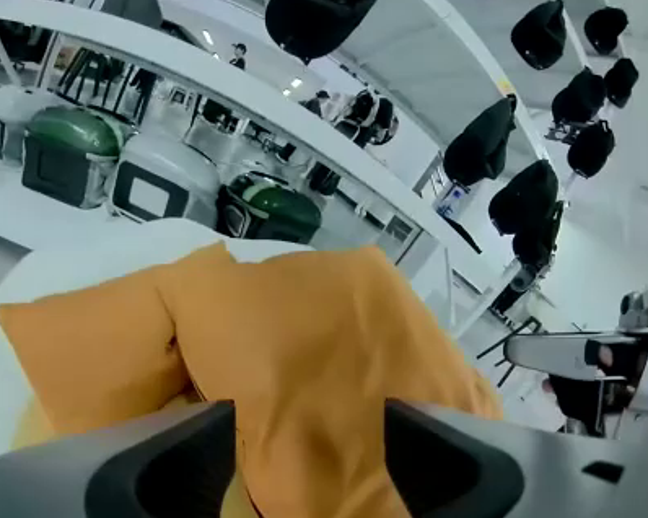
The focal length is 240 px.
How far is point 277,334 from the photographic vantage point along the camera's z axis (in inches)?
8.66

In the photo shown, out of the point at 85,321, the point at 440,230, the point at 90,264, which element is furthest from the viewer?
the point at 440,230

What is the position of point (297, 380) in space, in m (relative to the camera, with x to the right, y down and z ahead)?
(-0.023, 0.107, 0.200)

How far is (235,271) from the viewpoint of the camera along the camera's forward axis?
0.273 m

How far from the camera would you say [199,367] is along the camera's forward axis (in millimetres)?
210

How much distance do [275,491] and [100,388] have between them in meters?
0.201

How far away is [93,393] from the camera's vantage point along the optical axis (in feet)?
0.555

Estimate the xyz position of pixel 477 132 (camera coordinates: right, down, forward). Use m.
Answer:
(0.339, -0.282, 0.473)

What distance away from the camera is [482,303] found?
0.898 meters

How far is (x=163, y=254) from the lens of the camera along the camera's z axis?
1.266 feet

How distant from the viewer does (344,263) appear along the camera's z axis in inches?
12.30

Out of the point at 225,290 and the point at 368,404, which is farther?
the point at 225,290

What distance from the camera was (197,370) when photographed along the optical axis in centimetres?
21.0

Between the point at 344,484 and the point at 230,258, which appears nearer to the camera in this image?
the point at 344,484

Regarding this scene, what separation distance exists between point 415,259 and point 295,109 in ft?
3.703

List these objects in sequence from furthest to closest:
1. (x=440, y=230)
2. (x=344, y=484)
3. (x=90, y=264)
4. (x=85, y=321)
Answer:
(x=440, y=230) > (x=90, y=264) > (x=85, y=321) > (x=344, y=484)

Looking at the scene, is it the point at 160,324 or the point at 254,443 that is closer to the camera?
the point at 254,443

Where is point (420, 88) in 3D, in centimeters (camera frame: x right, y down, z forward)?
(35.9, -63.1, 79.5)

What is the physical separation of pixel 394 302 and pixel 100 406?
1.149 ft

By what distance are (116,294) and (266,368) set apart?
0.659ft

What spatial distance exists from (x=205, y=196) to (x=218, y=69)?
0.367 m

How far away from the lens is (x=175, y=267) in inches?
11.31

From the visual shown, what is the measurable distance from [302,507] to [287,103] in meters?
0.559
